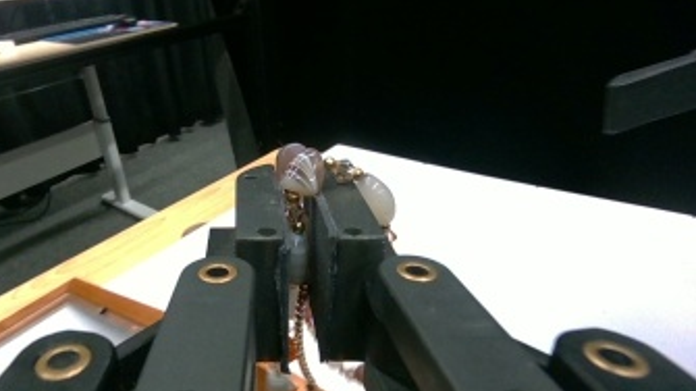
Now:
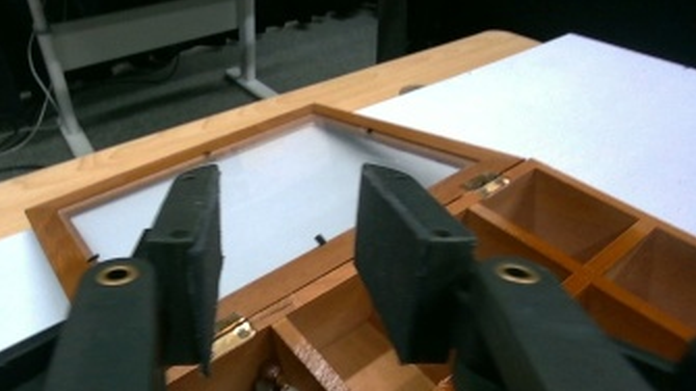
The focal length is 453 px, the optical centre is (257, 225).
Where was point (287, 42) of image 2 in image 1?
[161, 156]
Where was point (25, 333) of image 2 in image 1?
out of view
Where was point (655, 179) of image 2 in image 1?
hidden
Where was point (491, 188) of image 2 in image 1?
hidden
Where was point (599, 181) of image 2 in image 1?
hidden
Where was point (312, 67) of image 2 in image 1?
[186, 176]
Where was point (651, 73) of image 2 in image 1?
[397, 174]
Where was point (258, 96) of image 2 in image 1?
[138, 217]
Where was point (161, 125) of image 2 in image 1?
[37, 266]
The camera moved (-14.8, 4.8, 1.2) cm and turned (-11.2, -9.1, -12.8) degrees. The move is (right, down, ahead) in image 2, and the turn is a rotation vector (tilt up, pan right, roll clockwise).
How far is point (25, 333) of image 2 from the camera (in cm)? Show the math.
Same point in image 1: out of view, so can't triangulate
Estimated depth ≈ 24.2 cm
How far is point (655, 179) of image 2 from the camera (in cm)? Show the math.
Same point in image 1: hidden, so can't triangulate
Estimated depth ≈ 33.4 cm
